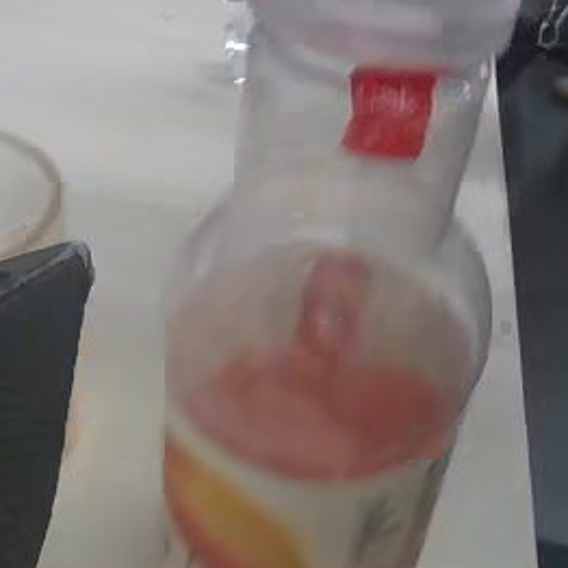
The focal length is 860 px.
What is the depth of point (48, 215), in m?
0.217
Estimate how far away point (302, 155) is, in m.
0.130
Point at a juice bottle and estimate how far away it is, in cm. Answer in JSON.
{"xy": [386, 269], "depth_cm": 14.0}
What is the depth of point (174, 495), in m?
0.168
